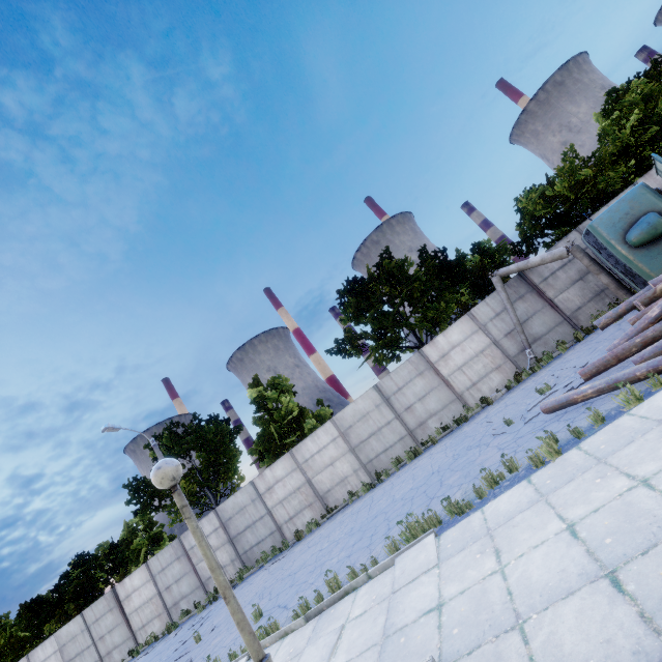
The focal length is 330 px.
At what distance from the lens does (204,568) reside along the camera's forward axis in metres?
18.5

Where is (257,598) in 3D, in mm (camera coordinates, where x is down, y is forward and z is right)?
(9340, 11550, -2567)

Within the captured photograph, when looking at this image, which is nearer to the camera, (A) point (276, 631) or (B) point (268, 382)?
(A) point (276, 631)

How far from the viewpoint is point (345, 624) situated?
18.9ft

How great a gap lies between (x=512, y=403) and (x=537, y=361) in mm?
3773

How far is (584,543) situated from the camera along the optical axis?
3.74 m

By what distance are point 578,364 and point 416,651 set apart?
9.70m

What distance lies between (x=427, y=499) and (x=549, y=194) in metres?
16.4

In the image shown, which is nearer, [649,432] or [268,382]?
[649,432]

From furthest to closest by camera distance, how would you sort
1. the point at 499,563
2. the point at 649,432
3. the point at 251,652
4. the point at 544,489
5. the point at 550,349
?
the point at 550,349 > the point at 544,489 > the point at 649,432 > the point at 499,563 > the point at 251,652

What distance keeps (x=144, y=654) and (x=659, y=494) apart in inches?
938

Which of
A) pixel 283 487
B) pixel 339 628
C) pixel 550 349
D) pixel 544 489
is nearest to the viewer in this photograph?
pixel 544 489

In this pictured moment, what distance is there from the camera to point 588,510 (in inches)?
164

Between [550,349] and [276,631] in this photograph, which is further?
[550,349]

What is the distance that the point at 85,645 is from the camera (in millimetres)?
20209

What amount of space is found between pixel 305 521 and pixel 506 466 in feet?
44.6

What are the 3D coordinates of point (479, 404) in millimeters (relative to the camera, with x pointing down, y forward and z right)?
(3355, 15035, 6728)

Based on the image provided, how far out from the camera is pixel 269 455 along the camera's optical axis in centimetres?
1947

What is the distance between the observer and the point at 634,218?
10.7m

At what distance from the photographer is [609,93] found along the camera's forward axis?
2634cm

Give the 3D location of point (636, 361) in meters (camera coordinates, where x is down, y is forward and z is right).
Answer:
(0.62, 6.77, 6.25)

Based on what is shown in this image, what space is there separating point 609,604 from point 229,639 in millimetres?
10628

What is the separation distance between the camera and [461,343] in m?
15.9
